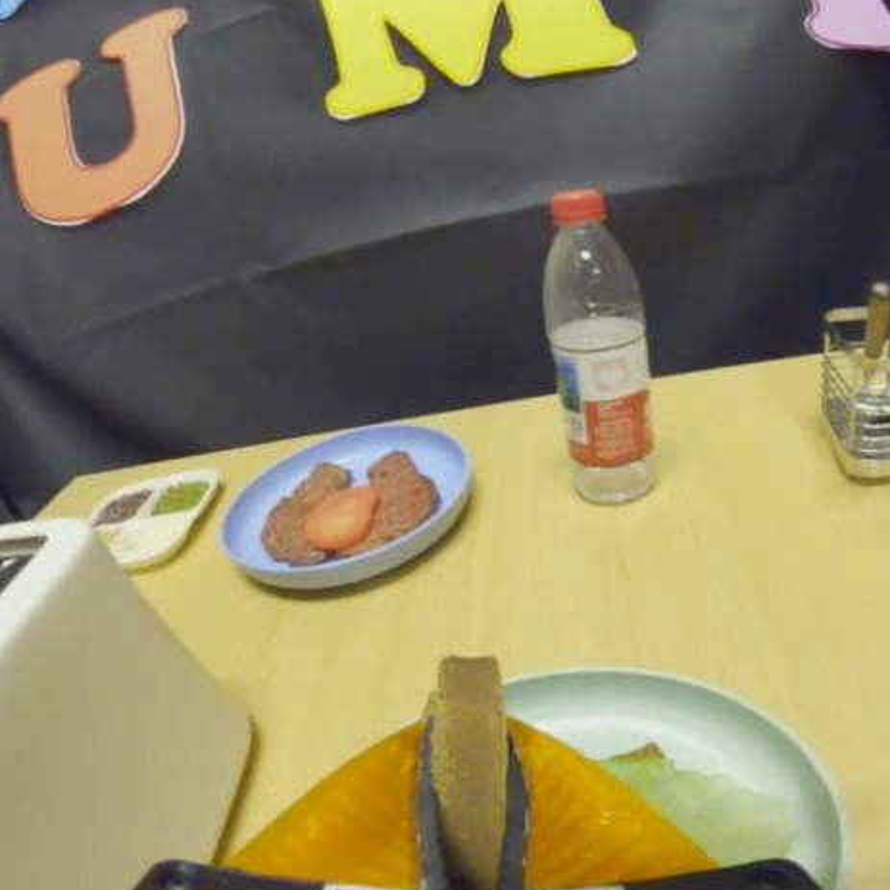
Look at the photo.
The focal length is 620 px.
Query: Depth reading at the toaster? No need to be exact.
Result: Roughly 131 millimetres
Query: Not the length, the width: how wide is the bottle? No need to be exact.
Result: Roughly 61 millimetres
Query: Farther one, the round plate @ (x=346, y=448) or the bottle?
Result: The round plate
